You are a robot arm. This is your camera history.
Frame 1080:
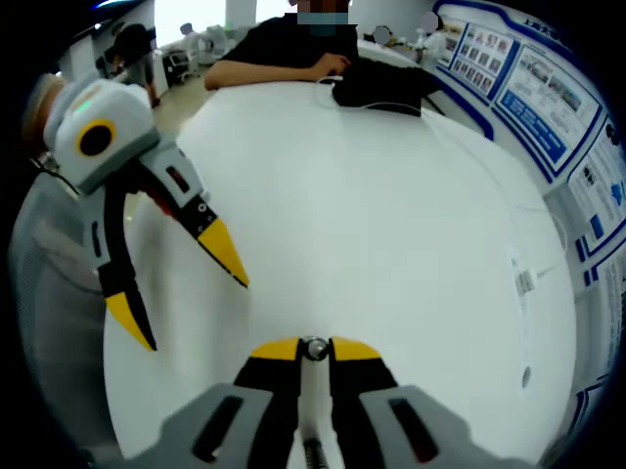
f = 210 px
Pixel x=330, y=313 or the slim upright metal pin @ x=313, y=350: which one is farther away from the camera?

Pixel x=330, y=313, I'd say.

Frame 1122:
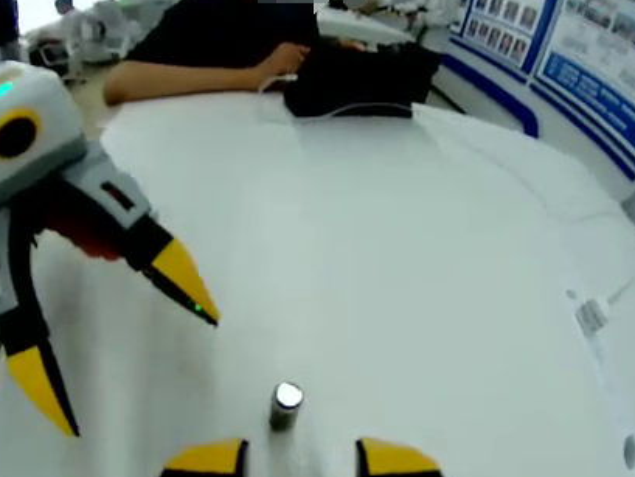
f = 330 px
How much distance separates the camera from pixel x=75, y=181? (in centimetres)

13.6cm.

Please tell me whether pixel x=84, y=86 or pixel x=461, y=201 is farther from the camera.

Pixel x=84, y=86 is more distant.

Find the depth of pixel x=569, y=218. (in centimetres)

44.6cm.

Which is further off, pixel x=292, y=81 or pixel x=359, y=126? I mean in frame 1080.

My answer is pixel x=292, y=81.

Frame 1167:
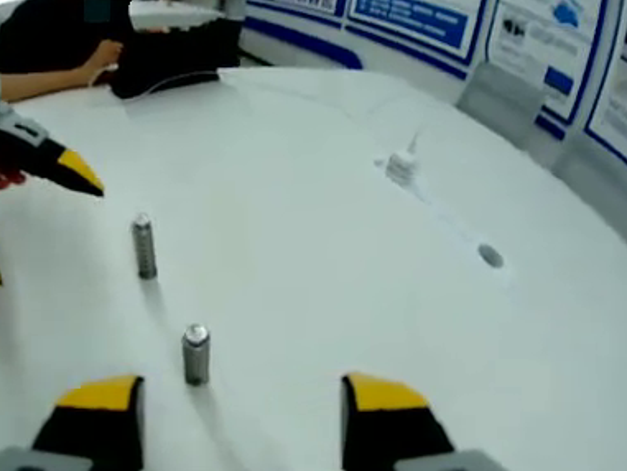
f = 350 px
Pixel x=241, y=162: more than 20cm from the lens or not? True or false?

True.

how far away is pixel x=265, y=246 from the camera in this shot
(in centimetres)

Around 31.7cm.

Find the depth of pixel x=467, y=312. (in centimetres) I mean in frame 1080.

Roughly 18.6cm.

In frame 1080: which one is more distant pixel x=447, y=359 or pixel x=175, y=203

Pixel x=447, y=359.

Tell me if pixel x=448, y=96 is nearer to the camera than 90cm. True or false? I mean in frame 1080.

False.

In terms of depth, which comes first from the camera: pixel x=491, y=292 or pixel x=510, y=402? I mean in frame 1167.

Pixel x=510, y=402 sits closer.

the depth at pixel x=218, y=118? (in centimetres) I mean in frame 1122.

Estimated at 45.0cm.

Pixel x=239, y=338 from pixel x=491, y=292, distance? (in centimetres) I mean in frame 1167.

About 27.2cm, straight-line.

